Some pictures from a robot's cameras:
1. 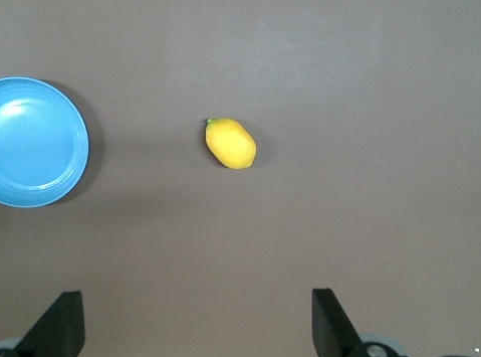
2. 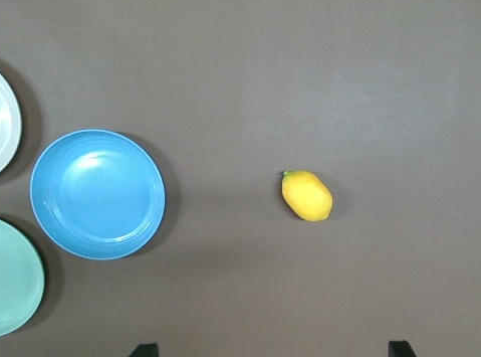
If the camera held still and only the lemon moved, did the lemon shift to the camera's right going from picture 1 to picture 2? Yes
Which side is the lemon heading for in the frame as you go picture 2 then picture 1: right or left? Left
